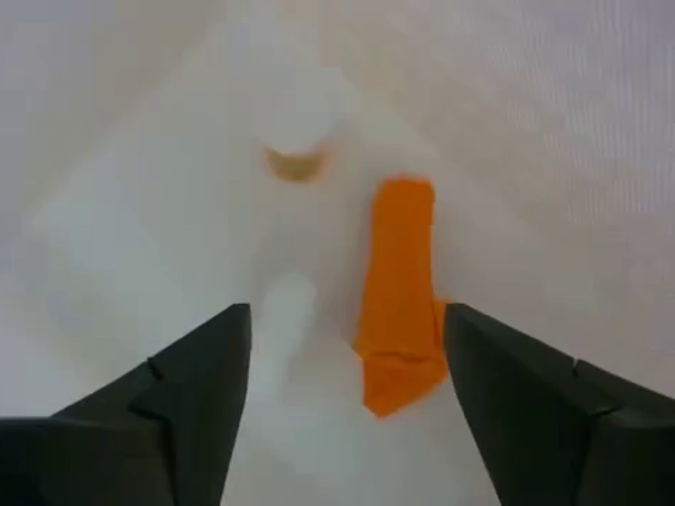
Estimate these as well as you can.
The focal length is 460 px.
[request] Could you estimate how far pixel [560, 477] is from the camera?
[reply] Looks like 6.8 cm.
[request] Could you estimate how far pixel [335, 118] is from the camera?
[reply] Looks like 32.2 cm.
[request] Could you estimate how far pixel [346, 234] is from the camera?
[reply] Looks like 31.4 cm.
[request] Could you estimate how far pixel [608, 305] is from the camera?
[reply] Looks like 29.8 cm.
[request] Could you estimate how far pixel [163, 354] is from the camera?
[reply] Looks like 7.5 cm.
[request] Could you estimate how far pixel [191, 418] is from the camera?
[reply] Looks like 6.4 cm.
